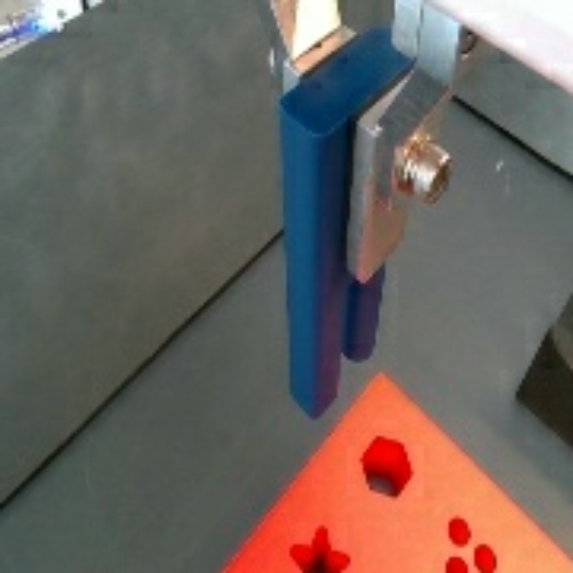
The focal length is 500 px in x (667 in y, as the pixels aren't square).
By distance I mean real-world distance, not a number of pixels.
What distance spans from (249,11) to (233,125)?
89mm

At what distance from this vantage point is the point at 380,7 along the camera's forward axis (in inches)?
24.49

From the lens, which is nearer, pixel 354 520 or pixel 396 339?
pixel 354 520

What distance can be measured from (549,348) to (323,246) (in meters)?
0.305

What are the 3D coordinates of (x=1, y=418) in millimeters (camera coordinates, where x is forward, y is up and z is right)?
(379, -75, -214)

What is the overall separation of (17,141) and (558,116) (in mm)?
538

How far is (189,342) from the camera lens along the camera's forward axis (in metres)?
0.454

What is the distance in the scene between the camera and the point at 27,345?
1.275 feet

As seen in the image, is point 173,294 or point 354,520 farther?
point 173,294

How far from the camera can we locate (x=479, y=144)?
0.581 metres

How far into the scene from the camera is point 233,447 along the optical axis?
0.404 metres

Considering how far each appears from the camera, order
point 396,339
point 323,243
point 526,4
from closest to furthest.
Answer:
point 526,4
point 323,243
point 396,339

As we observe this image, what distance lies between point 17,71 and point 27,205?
0.076 meters

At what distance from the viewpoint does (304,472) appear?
339 millimetres

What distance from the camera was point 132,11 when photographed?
1.441ft

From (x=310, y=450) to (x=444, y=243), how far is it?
0.731 ft

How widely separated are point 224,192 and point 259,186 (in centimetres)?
3.8

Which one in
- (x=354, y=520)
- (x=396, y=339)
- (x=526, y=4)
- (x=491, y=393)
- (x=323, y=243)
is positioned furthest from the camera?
(x=396, y=339)

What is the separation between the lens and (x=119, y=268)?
42.6 cm

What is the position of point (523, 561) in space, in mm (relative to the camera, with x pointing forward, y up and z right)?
(303, -132, 152)

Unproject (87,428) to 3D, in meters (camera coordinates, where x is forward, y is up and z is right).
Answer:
(0.415, -0.088, -0.164)

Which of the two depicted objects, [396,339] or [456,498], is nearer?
[456,498]

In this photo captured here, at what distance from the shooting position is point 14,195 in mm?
389
